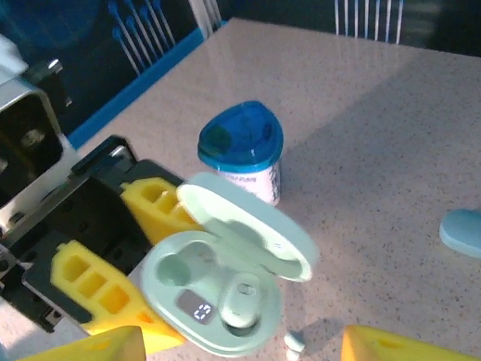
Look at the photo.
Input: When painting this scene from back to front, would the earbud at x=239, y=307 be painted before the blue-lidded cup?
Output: no
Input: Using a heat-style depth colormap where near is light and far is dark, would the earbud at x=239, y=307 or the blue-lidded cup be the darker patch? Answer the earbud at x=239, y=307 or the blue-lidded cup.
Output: the blue-lidded cup
